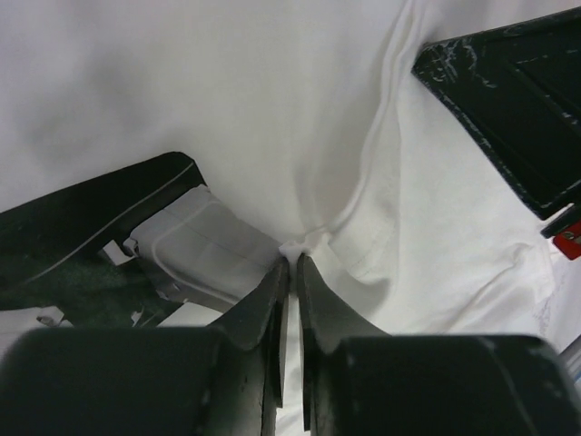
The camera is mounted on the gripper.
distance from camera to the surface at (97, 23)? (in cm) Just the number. 9.0
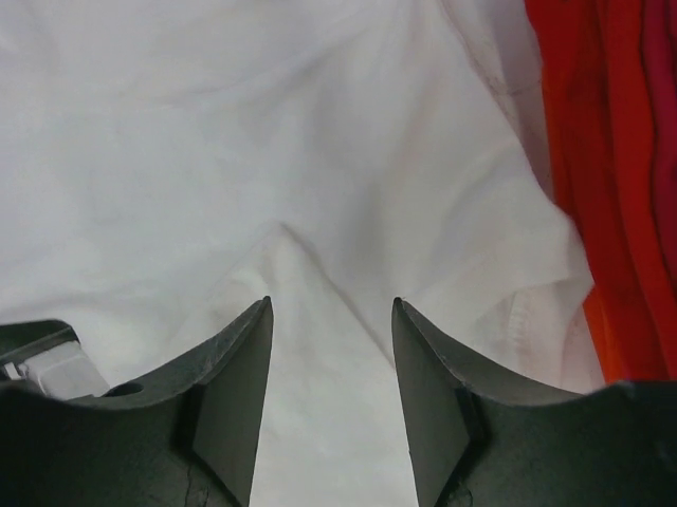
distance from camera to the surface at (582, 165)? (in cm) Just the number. 16.2
